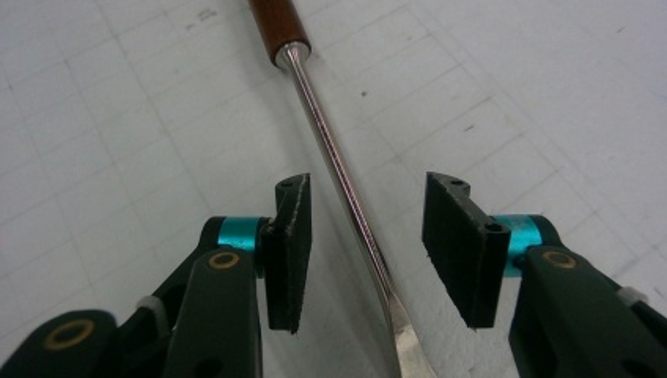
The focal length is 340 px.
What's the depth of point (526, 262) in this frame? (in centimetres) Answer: 6.8 cm.
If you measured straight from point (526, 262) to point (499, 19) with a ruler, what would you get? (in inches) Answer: Approximately 5.1 in.
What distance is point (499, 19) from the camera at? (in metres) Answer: Maybe 0.153 m.
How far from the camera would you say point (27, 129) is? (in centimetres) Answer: Its depth is about 13.9 cm.
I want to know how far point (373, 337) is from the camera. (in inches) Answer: The depth is 4.4 in.
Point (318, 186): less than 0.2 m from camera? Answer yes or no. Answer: Yes.
